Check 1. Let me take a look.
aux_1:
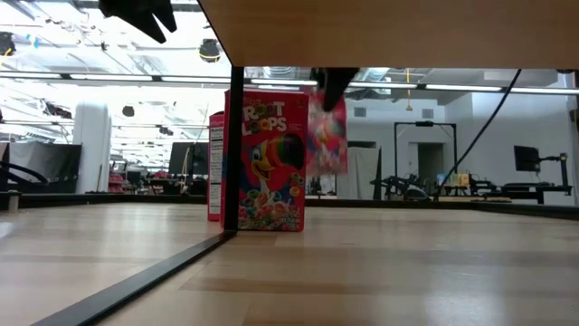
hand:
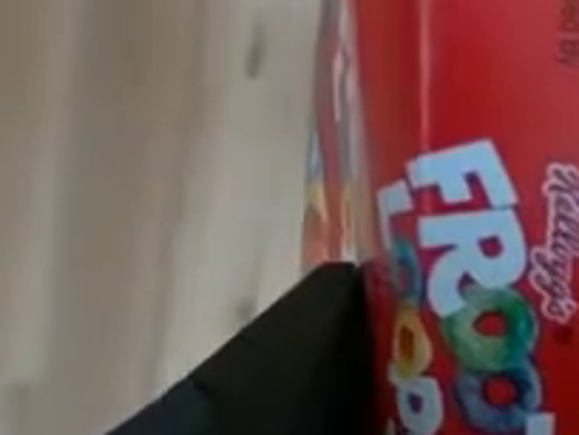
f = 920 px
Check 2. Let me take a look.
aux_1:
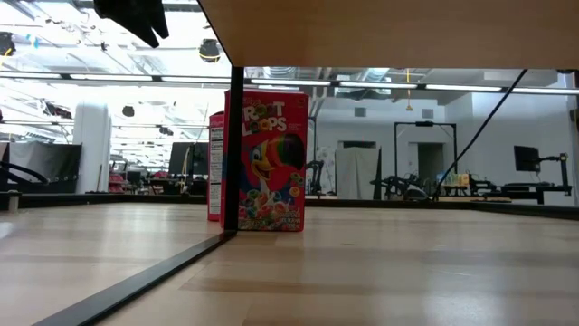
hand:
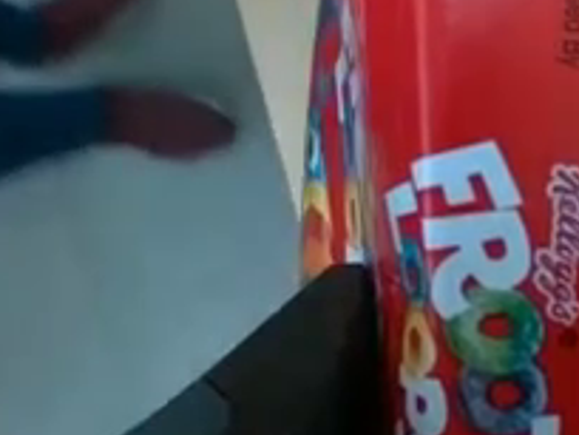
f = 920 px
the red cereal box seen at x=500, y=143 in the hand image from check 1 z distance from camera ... 76 millimetres
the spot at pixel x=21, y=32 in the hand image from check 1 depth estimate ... 249 millimetres
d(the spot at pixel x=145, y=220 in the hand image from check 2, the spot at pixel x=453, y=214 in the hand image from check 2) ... 1361 millimetres
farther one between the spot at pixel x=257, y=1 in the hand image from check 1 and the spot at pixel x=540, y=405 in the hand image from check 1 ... The spot at pixel x=257, y=1 in the hand image from check 1
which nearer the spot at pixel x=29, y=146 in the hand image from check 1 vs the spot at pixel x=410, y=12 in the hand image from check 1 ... The spot at pixel x=410, y=12 in the hand image from check 1
